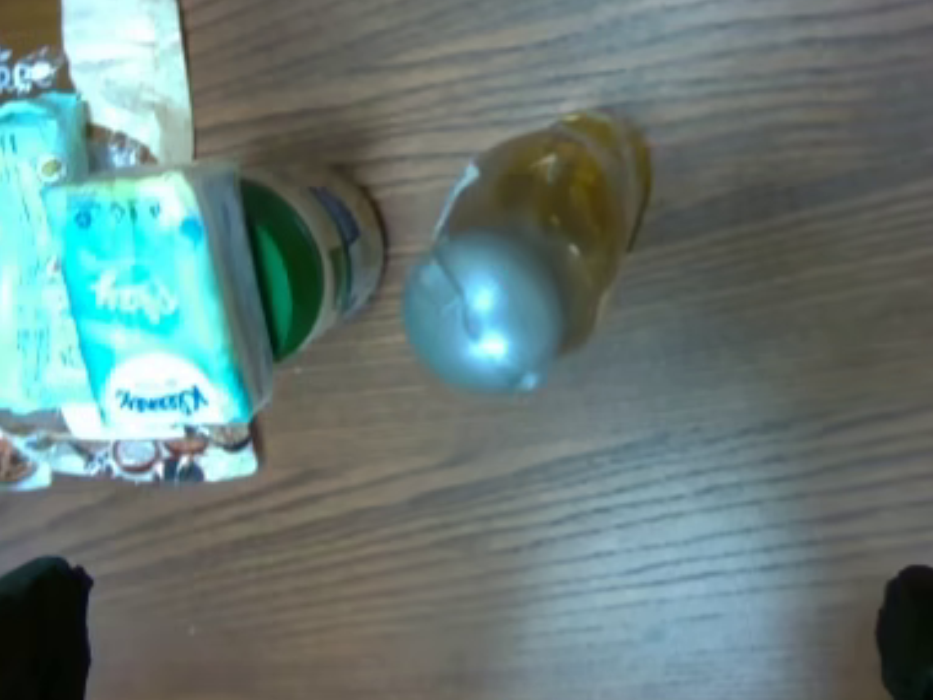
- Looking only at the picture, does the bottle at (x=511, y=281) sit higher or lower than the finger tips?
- higher
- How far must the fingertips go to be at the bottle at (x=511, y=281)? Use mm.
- 63 mm
